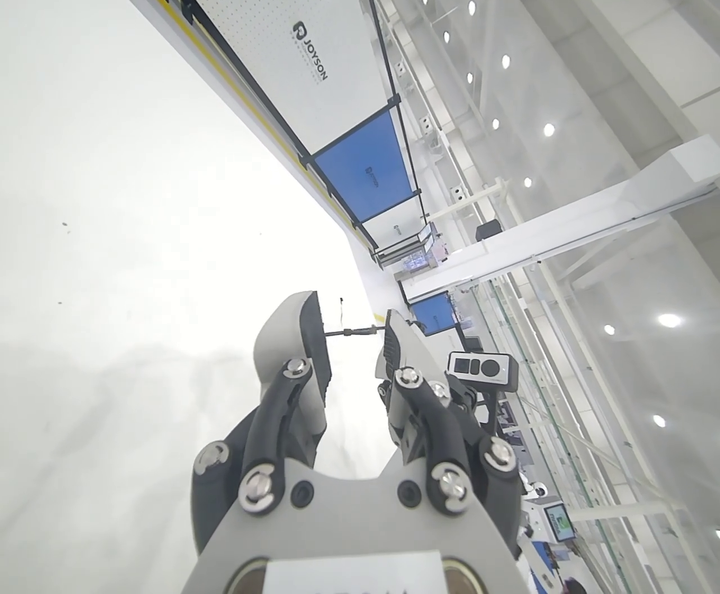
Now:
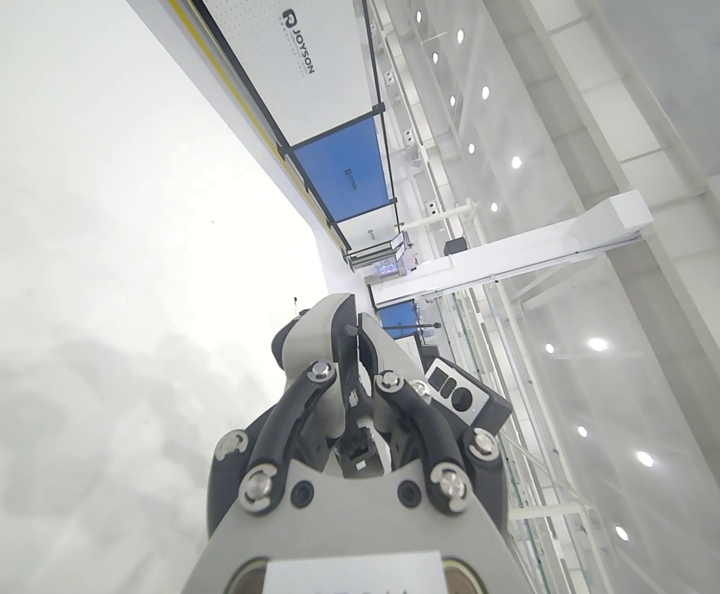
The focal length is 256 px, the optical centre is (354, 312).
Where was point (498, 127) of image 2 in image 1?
[523, 98]
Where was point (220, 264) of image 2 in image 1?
[270, 272]
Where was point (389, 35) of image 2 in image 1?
[396, 24]
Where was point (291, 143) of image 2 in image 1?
[311, 151]
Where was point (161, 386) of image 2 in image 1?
[234, 392]
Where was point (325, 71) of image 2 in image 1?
[338, 75]
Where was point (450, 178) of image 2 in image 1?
[475, 159]
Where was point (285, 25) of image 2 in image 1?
[296, 37]
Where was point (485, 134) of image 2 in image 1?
[509, 105]
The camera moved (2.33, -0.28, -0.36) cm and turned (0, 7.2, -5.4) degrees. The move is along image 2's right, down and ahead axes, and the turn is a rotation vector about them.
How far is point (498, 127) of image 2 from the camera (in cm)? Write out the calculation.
Match in image 1: (523, 98)
Lens distortion: too large to triangulate
Estimated depth ≈ 362.7 cm
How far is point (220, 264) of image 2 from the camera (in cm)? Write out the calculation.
Match in image 1: (270, 272)
Lens distortion: small
With the camera's turn undone = (270, 272) rotated by (0, -7.2, 5.4) degrees = (237, 260)
Disparity in x = 237 - 220 = 17 px
Pixels from centre = 237 - 354 = -117 px
Depth = (focal length · move right - pixels from centre · move ahead) / disparity = (256 · 2.33 - (-117) · (-0.36)) / 17 = (596.48 - 42.12) / 17 = 554.36 / 17 = 32.6 cm
